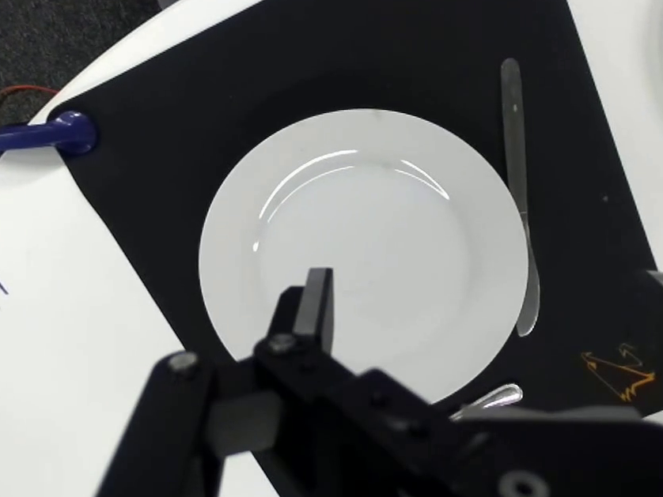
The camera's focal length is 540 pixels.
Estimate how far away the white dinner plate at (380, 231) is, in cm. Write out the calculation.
Real span ≈ 24.2 cm
Edge pixels: (209, 211), (525, 281)
Span in the image = √((525 - 209)² + (281 - 211)²) = 324 px
Depth = focal length × real span / span in the image = 540 × 24.2 / 324 = 40.3 cm
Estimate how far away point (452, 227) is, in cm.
41.0
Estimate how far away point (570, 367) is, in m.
0.451
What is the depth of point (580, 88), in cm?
38.8
